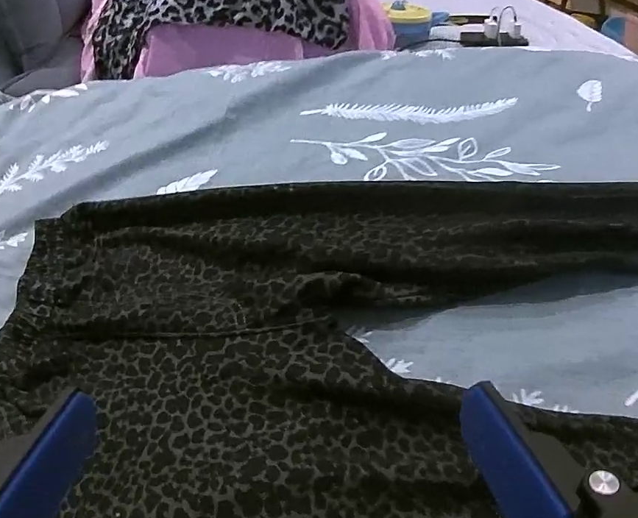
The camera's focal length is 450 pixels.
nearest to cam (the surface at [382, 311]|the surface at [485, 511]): the surface at [485, 511]
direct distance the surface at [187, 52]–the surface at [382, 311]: 87.4 cm
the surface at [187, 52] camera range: 95.2 cm
